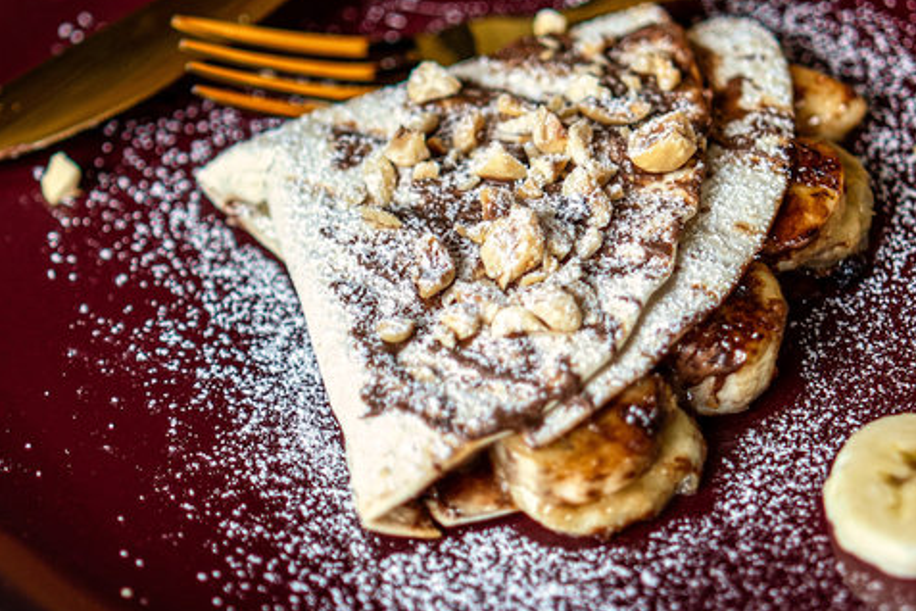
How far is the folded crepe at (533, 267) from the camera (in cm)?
41.6
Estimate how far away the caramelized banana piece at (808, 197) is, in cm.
41.8
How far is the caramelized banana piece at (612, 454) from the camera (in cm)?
38.6
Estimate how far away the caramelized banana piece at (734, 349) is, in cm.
40.3
